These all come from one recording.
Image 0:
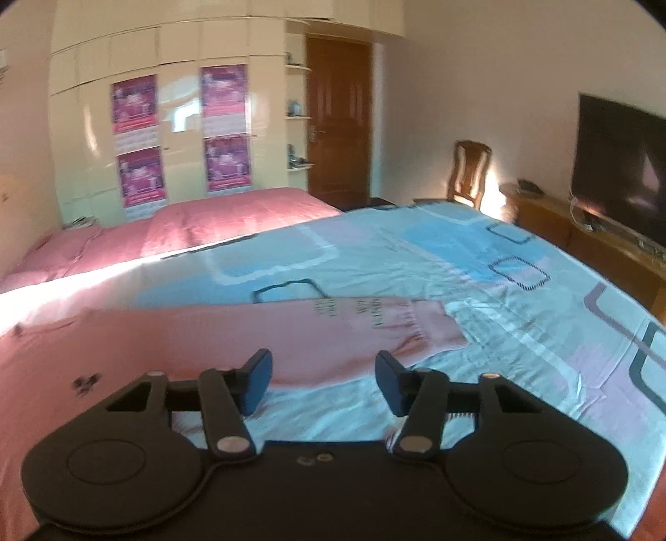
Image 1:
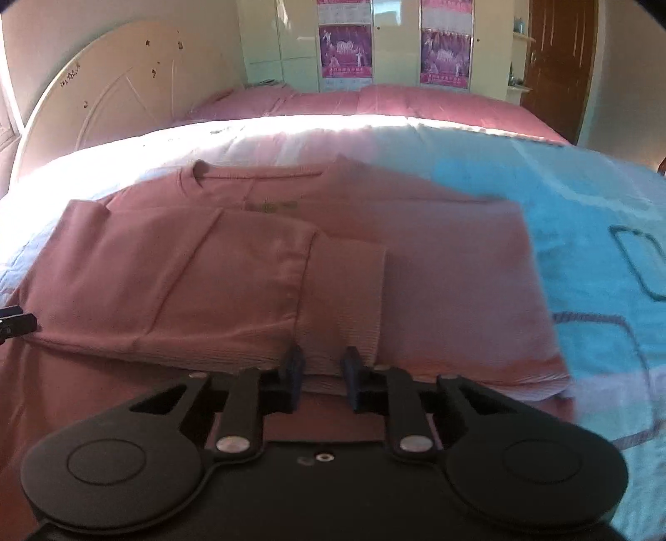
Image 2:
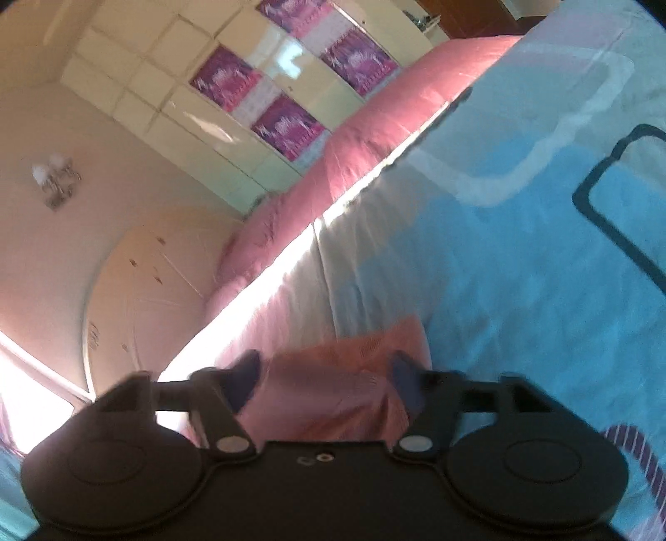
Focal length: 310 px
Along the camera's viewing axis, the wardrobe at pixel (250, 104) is 6ft out.
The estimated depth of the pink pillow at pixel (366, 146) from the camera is 4ft.
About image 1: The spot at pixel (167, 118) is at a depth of 4ft.
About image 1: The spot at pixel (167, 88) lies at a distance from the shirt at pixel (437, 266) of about 5ft.
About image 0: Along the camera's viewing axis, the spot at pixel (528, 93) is 5ft out.
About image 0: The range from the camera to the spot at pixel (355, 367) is 1ft.
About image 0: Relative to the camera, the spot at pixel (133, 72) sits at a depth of 5ft.
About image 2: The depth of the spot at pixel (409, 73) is 4ft.
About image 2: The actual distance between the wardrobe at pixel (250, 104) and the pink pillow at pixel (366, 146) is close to 4ft.
